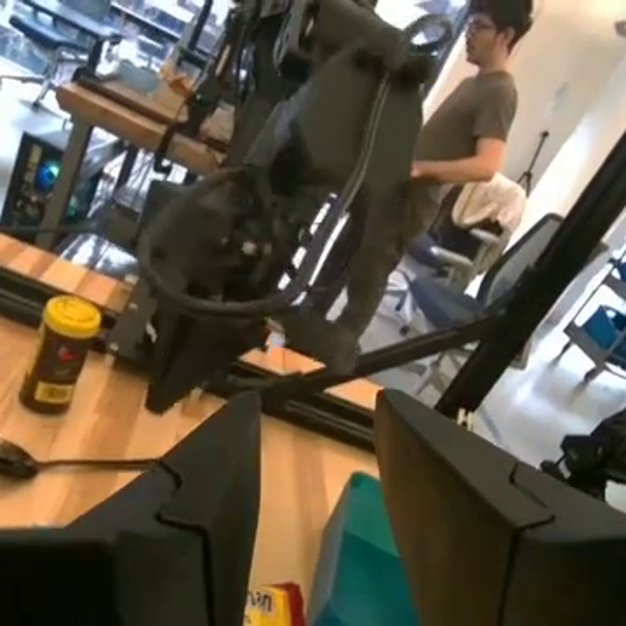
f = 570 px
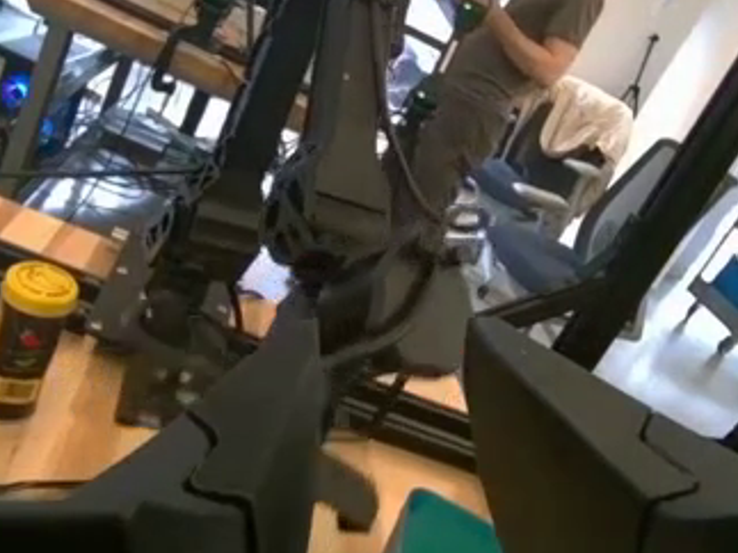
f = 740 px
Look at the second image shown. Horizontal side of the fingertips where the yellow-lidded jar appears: left
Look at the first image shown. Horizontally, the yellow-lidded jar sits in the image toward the left.
